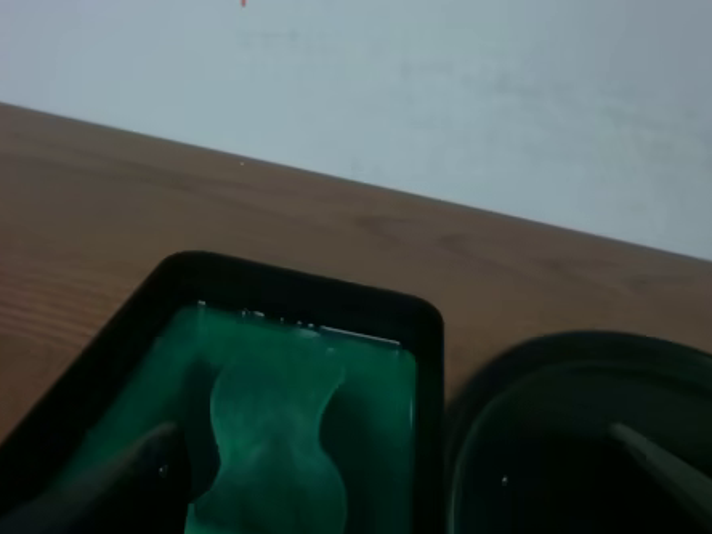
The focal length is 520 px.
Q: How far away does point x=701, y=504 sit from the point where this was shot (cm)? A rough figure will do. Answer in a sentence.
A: Relative to the camera, point x=701, y=504 sits at a depth of 6 centimeters.
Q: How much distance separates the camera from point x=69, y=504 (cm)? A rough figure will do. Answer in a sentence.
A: The camera sees point x=69, y=504 at a depth of 7 centimeters.
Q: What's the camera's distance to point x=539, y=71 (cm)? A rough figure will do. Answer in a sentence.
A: The range from the camera to point x=539, y=71 is 51 centimeters.
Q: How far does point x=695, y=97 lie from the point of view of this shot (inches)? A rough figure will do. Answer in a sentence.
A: In camera coordinates, point x=695, y=97 has a depth of 20 inches.
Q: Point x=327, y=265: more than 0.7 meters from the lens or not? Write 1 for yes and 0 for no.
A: 0
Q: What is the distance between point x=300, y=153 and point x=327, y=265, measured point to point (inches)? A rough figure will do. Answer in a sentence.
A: The Euclidean distance from point x=300, y=153 to point x=327, y=265 measures 8 inches.
